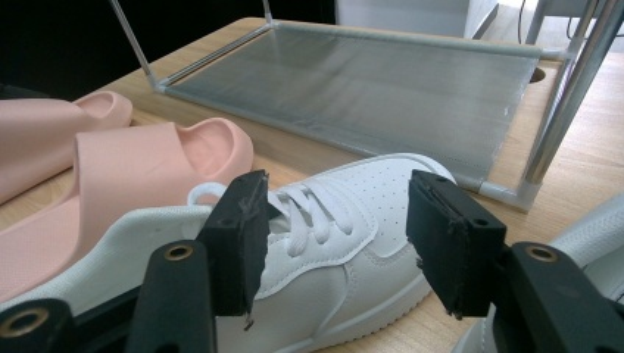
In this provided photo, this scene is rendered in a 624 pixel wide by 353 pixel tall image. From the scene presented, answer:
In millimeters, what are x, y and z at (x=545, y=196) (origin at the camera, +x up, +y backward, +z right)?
(-16, -241, 178)

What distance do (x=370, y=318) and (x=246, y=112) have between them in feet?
0.93

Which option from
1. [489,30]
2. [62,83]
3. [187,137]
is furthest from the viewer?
[489,30]

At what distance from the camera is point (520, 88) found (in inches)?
13.45

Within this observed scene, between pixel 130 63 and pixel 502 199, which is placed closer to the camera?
pixel 502 199

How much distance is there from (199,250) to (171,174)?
19.4 cm

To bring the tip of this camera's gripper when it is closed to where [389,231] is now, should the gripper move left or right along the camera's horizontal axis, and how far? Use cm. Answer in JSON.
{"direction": "right", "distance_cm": 3.2}

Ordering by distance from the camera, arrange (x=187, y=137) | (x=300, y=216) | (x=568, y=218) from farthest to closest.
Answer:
(x=187, y=137) > (x=568, y=218) > (x=300, y=216)

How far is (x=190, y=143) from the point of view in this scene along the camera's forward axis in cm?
30.9

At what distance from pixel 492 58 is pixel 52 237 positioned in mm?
490

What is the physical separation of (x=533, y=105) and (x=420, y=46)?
0.18 m

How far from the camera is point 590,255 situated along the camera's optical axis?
12.0 centimetres

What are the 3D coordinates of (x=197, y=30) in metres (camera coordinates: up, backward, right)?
(0.602, -1.316, -0.468)

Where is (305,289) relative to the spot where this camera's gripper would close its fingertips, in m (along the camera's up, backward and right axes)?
(-0.043, -0.028, -0.011)

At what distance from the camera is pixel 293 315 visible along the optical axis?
142 mm

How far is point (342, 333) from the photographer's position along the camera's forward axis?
0.17 meters

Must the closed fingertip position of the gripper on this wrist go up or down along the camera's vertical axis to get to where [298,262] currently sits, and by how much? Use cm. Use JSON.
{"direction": "down", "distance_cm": 3.1}

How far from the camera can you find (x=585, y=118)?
298 mm

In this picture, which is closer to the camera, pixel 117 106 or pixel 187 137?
pixel 187 137

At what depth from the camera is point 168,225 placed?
0.473 feet

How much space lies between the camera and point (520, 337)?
63 mm

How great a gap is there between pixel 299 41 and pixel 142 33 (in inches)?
36.55

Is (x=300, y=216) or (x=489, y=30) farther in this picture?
(x=489, y=30)

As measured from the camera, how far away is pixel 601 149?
0.27 metres

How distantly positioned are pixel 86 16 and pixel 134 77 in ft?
2.61

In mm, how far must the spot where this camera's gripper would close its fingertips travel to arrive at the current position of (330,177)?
86

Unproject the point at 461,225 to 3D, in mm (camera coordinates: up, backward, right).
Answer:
(-12, -73, 35)
